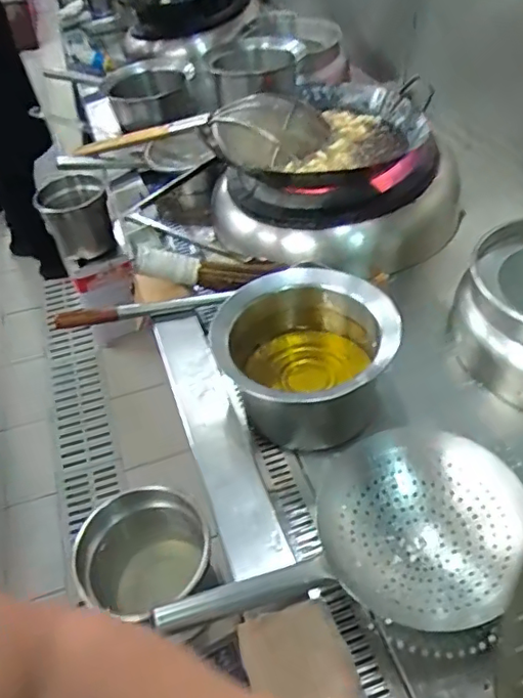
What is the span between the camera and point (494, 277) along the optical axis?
3.222 ft

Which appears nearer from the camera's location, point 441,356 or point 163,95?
point 441,356

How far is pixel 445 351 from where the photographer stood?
0.997 metres

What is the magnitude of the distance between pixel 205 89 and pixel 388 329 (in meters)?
1.122

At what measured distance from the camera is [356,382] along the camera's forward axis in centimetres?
76.7

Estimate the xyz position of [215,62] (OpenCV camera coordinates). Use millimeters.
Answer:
(-124, -771, 1553)

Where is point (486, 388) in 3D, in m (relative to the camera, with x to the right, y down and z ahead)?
(0.366, 0.064, 0.946)

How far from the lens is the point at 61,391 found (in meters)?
1.919

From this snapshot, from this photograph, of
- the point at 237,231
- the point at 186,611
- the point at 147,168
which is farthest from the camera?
the point at 147,168

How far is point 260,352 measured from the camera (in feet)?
3.044

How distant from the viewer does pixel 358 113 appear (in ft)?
4.198

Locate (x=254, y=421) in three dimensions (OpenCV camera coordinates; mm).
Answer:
(-11, 108, 869)

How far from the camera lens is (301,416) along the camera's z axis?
86.7cm

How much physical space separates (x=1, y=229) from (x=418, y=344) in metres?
1.995

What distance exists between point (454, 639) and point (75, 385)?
5.035ft

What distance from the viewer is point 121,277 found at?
180.6 centimetres

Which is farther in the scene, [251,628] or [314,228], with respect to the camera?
[314,228]

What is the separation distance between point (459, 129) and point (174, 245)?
2.390ft

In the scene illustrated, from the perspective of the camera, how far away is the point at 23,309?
7.392 feet

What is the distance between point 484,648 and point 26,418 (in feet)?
5.033

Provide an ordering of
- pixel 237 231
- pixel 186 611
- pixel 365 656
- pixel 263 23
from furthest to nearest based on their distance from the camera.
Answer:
1. pixel 263 23
2. pixel 237 231
3. pixel 365 656
4. pixel 186 611

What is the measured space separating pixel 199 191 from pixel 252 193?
0.257 metres

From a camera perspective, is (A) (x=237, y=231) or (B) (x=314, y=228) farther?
(A) (x=237, y=231)
